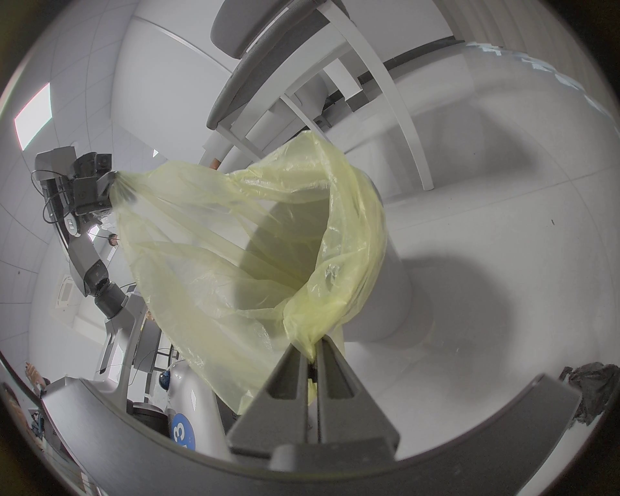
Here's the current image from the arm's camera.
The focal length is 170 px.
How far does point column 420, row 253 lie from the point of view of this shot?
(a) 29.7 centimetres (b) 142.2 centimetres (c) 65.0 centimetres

(a)

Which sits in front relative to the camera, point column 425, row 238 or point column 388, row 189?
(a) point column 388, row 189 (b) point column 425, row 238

(b)

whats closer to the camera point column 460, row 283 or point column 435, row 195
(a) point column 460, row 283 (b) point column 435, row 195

(a)

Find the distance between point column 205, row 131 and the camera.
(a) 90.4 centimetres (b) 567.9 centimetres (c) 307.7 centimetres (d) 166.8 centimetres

(d)

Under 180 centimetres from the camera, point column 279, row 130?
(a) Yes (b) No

(a)

